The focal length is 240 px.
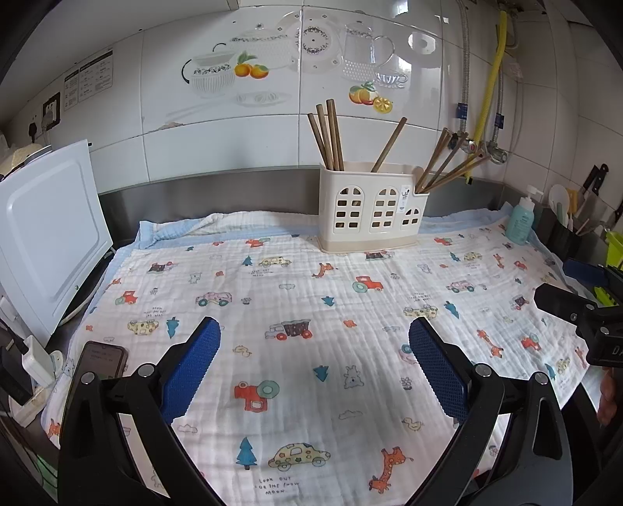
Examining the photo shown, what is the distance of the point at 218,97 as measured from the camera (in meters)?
0.361

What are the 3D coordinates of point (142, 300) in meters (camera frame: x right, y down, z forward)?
(-0.254, 0.072, 0.283)

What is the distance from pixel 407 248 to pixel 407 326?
19.3cm

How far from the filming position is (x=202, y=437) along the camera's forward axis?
0.487 ft

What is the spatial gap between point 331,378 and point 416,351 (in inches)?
5.62

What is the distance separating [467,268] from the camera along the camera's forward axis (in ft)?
1.230

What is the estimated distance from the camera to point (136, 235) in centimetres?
44.4

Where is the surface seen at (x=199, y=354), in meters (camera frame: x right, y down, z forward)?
(-0.048, 0.043, 0.085)

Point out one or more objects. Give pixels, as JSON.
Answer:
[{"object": "glossy wall tiles", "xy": [389, 51]}]

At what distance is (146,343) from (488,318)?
465 mm

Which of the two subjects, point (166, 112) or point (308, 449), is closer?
point (308, 449)

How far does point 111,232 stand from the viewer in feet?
1.380

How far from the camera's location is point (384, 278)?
0.352 metres

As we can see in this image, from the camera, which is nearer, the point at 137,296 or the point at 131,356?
the point at 131,356

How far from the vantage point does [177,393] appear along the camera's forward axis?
0.063 m

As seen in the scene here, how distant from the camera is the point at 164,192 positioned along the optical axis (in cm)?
41.7

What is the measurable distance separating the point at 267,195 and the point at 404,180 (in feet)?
0.860

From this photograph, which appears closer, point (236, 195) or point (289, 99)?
point (289, 99)
